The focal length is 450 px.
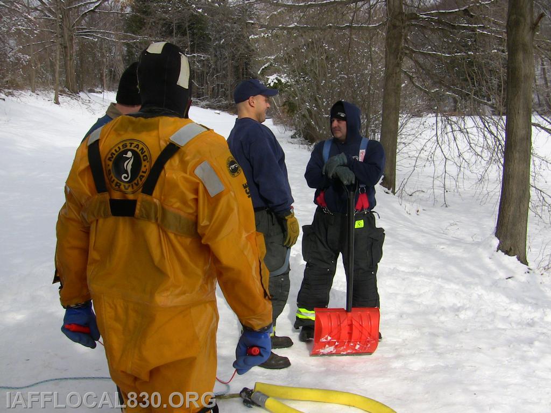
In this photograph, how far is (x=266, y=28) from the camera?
29.2ft

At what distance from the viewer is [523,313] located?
4.30m

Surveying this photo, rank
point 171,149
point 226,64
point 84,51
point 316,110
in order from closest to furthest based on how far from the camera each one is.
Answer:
1. point 171,149
2. point 316,110
3. point 84,51
4. point 226,64

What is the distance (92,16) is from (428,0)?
2629cm

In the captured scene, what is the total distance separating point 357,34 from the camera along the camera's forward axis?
35.8 feet

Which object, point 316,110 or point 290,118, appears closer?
point 316,110

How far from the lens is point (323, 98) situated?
15.4m

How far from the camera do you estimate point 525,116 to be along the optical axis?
5523 millimetres

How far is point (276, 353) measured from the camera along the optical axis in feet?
11.0

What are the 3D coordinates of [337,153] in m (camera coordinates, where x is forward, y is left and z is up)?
(3.59, -0.49, 0.42)

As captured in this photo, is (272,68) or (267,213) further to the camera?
(272,68)

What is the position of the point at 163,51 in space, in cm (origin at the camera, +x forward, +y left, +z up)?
(167, 41, 57)

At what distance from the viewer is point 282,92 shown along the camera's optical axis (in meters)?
17.5

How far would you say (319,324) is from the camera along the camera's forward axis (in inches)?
129

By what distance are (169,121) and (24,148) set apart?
1163 cm

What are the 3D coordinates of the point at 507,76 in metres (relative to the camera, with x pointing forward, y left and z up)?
(5.59, -2.89, 1.62)

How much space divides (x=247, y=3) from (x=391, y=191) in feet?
16.4

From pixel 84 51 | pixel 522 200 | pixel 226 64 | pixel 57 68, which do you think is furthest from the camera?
pixel 226 64

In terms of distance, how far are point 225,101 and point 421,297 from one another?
3642 cm

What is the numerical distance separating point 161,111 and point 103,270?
2.04 feet

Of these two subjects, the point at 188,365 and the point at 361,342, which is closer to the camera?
the point at 188,365

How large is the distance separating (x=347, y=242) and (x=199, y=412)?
78.0 inches

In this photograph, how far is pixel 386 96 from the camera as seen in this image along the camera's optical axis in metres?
9.57
